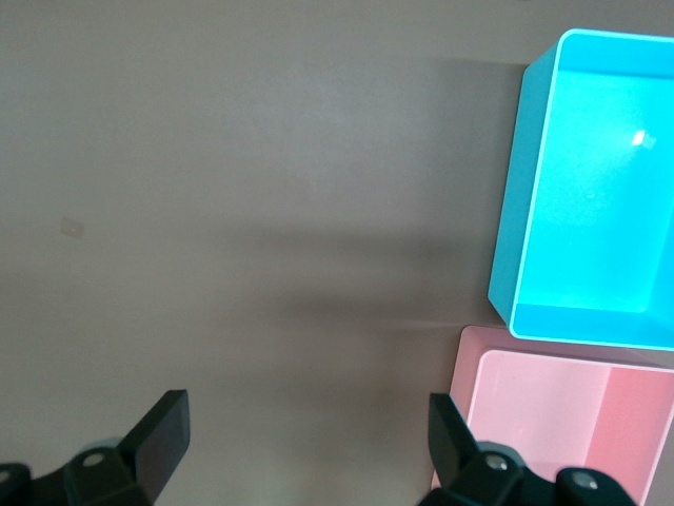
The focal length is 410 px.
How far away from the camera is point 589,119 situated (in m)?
0.498

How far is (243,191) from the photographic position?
0.522 metres

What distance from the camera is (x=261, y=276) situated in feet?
1.794

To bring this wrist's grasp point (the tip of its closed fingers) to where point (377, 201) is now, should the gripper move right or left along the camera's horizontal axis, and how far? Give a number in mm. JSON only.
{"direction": "right", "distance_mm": 59}

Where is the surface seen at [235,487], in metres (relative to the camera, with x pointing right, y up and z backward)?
(-0.160, -0.357, -0.621)

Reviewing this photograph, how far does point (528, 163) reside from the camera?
447 millimetres

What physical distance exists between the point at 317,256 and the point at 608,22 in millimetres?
447

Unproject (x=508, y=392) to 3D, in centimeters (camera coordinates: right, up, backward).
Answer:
(24.1, -19.7, -57.9)

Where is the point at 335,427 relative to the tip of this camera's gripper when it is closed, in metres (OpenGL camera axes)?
(0.005, -0.194, -0.433)

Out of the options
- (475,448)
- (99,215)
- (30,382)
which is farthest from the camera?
(30,382)

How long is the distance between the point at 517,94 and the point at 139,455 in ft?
1.749

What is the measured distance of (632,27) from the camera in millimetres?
478

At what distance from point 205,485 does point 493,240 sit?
1.833ft

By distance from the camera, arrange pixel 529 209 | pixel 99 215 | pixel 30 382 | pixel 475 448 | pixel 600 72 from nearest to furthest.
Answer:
pixel 475 448, pixel 529 209, pixel 600 72, pixel 99 215, pixel 30 382

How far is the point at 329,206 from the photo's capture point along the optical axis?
52.6cm

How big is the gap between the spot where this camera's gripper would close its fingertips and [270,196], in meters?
0.392

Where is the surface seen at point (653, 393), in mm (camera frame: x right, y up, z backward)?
(387, -172, -498)

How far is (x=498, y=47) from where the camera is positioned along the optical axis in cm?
48.3

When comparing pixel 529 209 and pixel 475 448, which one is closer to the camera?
pixel 475 448

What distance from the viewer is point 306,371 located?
57.7 centimetres

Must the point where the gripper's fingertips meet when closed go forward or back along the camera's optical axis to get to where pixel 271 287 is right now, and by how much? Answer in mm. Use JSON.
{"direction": "forward", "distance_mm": 386}

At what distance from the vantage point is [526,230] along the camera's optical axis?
432 millimetres

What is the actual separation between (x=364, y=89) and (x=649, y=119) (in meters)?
0.352

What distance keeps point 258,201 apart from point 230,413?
0.313 m

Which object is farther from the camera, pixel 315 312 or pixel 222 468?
pixel 222 468

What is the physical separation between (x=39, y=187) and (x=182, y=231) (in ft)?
0.629
